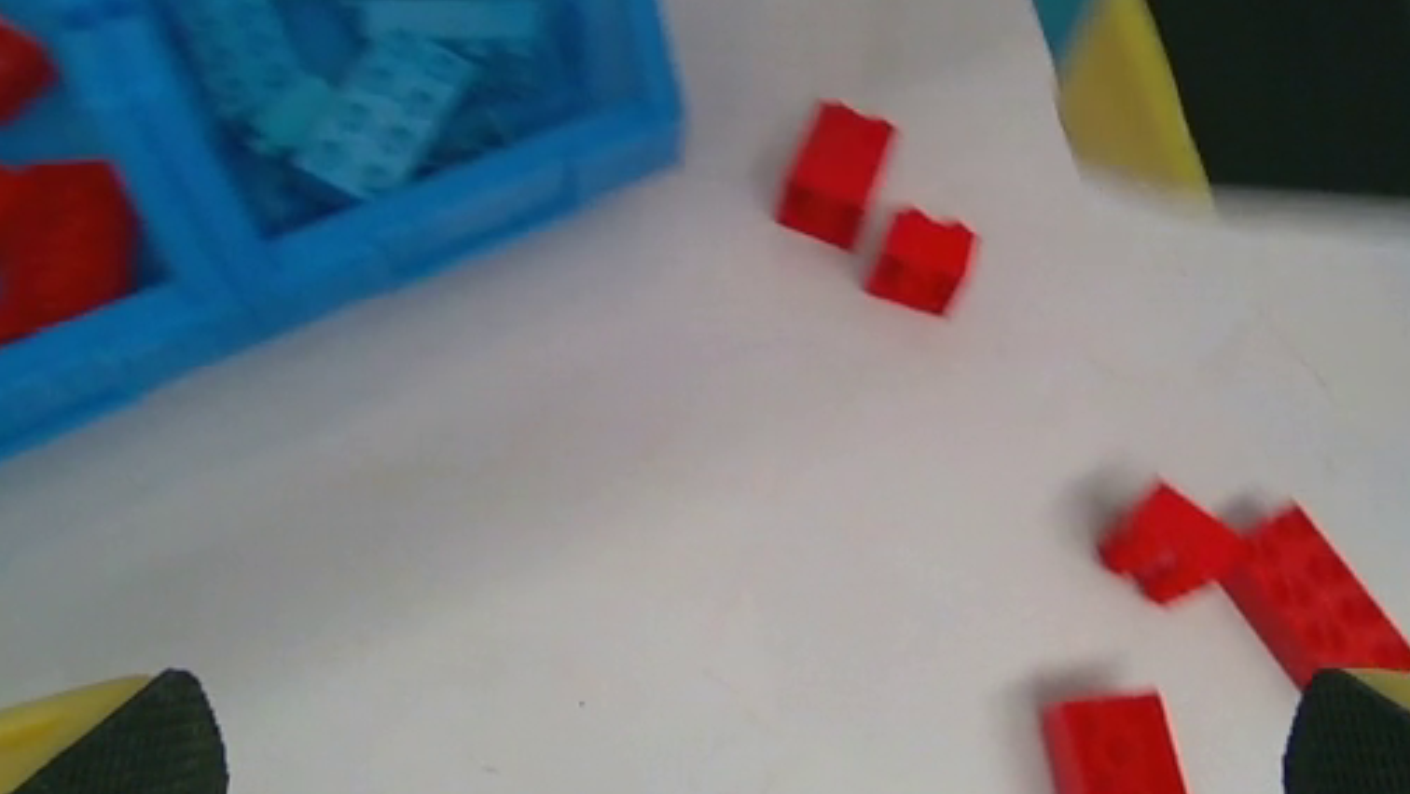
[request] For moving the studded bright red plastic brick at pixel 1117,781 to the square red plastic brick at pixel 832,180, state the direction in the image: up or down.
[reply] up
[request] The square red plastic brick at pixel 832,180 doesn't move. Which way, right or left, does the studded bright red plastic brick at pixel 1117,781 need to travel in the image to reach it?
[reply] left
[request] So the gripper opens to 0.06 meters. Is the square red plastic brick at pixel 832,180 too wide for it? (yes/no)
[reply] no
